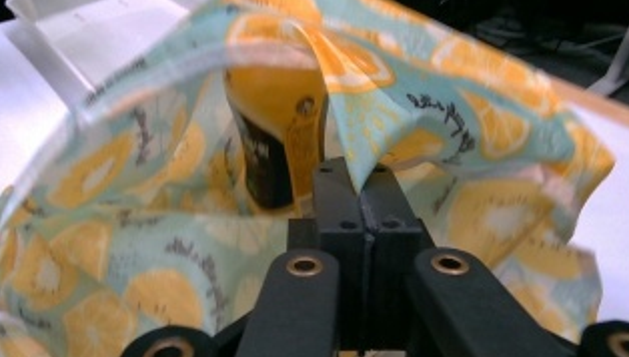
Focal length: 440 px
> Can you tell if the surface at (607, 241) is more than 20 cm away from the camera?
Yes.
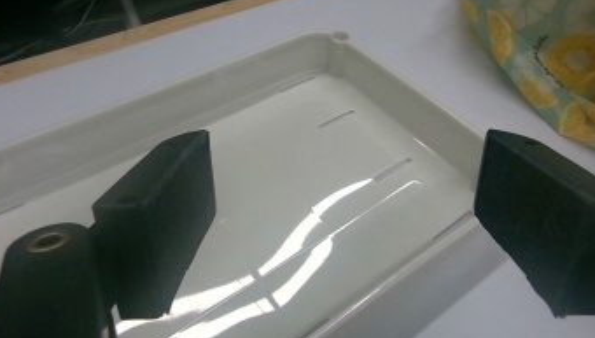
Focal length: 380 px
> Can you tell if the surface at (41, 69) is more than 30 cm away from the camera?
Yes.
